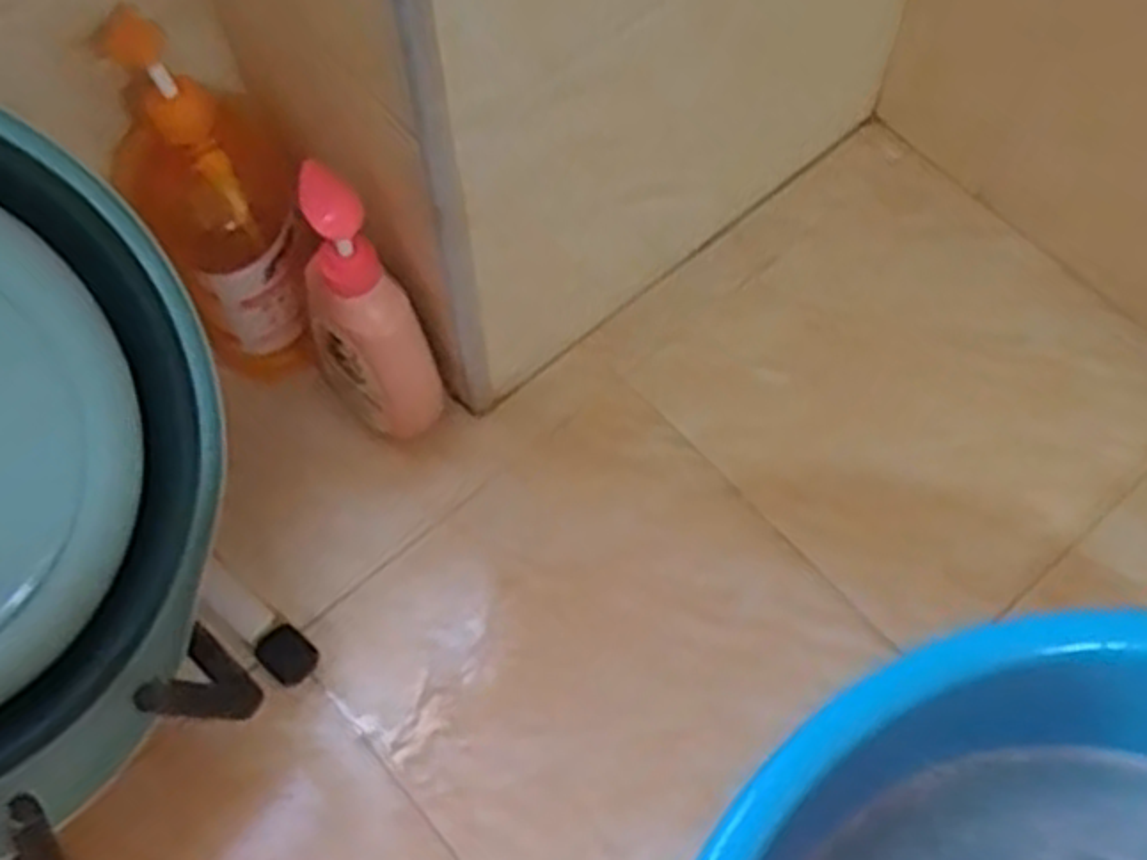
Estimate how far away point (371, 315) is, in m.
0.748
